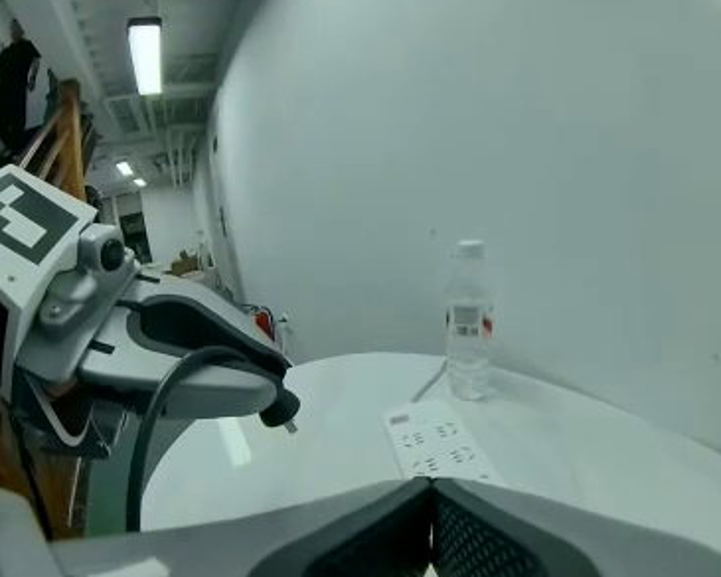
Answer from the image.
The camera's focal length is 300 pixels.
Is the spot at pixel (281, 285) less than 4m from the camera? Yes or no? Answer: yes
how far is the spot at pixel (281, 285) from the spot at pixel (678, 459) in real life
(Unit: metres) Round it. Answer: 1.70m
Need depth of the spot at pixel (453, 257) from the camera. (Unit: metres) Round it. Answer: 0.56m
